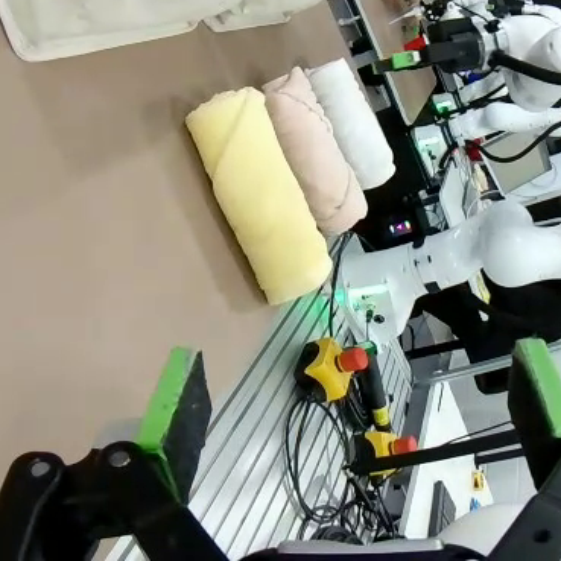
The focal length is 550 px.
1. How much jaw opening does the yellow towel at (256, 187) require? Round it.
8 cm
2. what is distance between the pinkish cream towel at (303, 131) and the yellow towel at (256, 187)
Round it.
17 cm
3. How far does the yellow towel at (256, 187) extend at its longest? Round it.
21 cm
